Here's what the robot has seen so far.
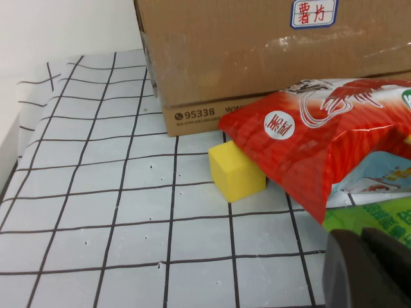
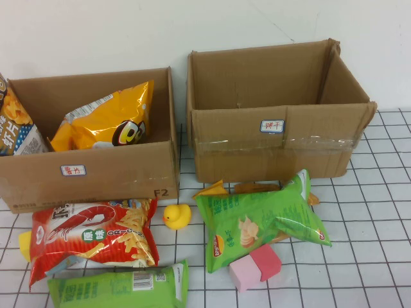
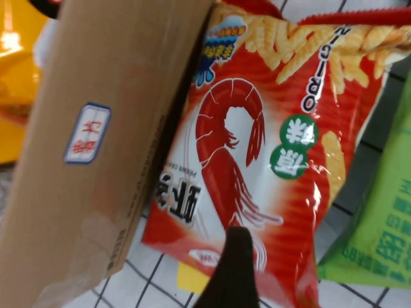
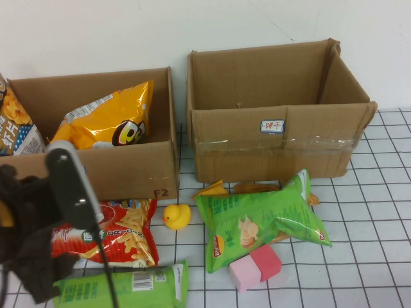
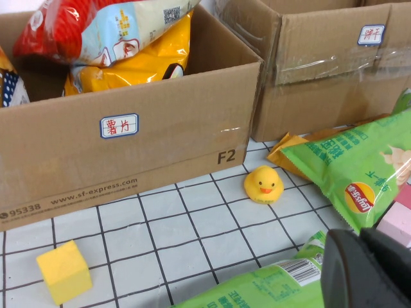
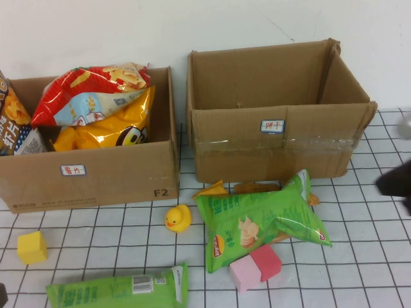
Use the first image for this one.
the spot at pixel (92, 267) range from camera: 28.8 centimetres
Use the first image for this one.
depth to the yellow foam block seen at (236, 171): 29.9 centimetres
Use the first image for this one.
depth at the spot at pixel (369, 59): 35.7 centimetres
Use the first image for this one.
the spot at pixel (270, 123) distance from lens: 28.5 centimetres
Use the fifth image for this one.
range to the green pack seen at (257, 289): 31.5 centimetres
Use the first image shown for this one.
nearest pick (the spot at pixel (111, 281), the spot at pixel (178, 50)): The spot at pixel (111, 281)
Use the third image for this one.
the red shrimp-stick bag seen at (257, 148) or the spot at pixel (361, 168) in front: The red shrimp-stick bag seen at (257, 148)
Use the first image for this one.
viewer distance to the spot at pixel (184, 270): 27.7 centimetres
